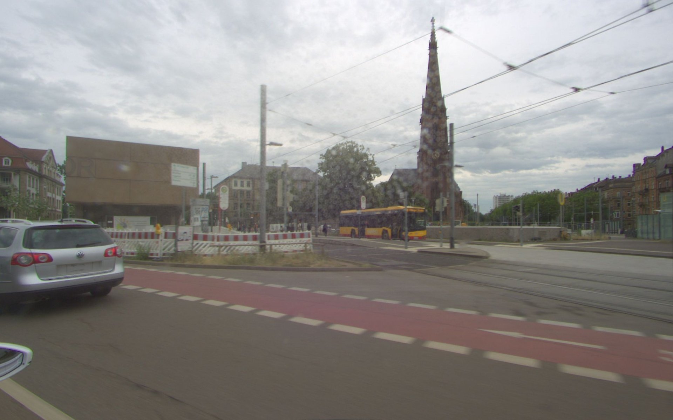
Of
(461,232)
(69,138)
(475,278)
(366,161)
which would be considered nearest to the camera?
(475,278)

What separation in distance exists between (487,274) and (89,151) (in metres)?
28.6

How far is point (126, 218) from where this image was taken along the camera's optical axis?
27.3 m

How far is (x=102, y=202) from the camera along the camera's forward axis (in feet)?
86.1

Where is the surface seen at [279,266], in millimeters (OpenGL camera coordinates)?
(-1749, -1482, -10501)

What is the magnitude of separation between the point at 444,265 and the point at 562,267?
167 inches

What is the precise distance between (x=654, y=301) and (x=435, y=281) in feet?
14.4

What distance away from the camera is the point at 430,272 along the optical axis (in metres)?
11.1

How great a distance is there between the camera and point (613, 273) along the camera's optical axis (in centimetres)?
1097

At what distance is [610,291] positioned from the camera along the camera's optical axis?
26.1 ft

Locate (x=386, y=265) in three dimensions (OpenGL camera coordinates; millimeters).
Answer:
(1895, -1788, -13156)

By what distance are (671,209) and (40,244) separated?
137 feet

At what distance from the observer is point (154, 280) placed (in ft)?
27.6

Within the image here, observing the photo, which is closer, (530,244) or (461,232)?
(530,244)

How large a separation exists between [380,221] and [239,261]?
22.7 m

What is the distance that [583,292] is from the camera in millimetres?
7812

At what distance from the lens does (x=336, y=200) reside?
77592 millimetres

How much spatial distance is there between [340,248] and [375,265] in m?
10.2

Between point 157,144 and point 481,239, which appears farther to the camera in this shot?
point 481,239

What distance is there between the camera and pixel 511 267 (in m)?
12.6

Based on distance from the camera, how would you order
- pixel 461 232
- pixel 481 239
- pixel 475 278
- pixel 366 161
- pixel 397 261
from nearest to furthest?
pixel 475 278 < pixel 397 261 < pixel 481 239 < pixel 461 232 < pixel 366 161

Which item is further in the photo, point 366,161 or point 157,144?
point 366,161

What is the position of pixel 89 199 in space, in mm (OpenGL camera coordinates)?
(-18592, 1202, -25849)
